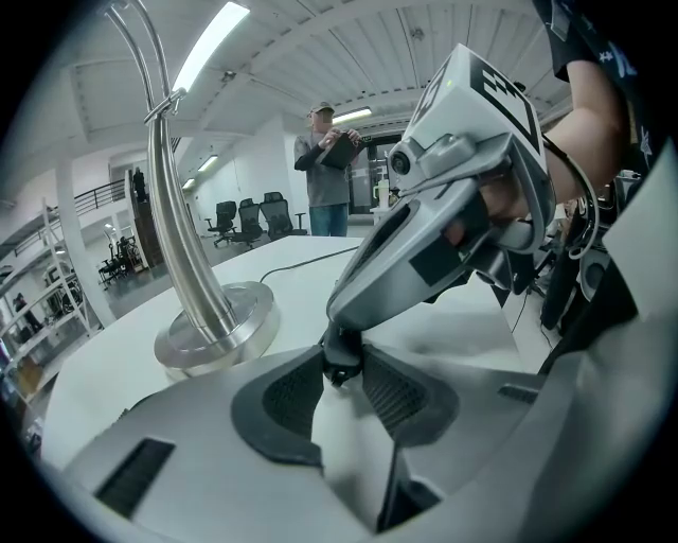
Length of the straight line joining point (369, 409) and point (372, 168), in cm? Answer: 488
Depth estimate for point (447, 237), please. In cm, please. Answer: 8
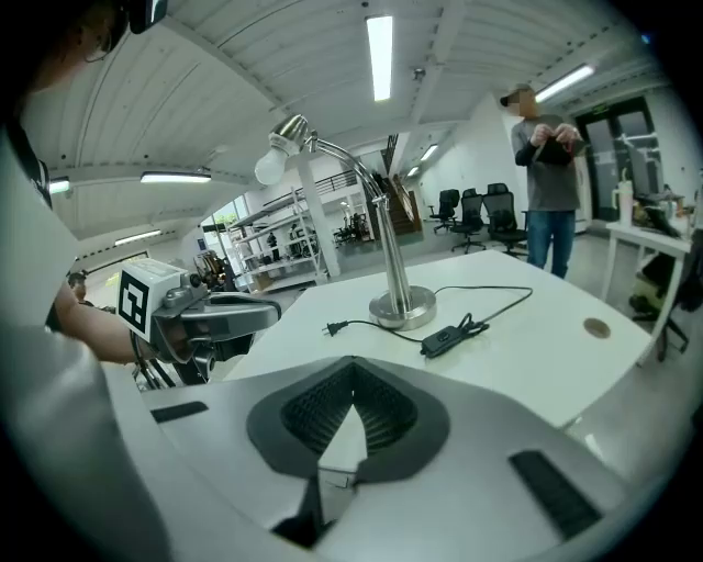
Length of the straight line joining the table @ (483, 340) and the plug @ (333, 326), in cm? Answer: 30
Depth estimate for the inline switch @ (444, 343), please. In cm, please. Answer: 23
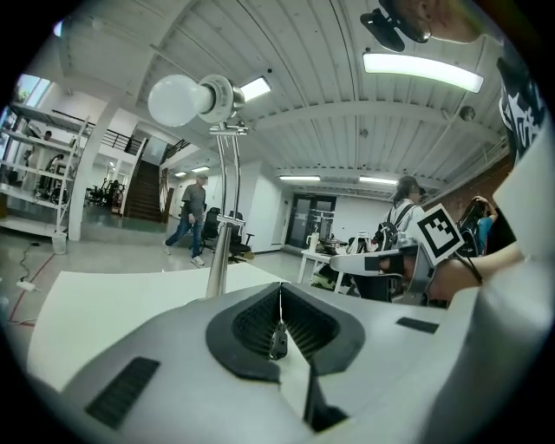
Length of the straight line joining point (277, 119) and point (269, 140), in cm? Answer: 83
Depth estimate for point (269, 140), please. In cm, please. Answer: 266
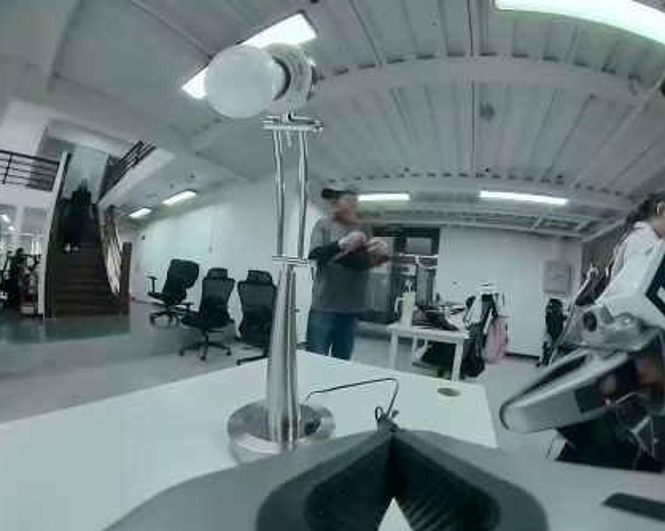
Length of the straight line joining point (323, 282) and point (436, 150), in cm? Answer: 235
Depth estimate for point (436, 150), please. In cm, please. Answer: 277
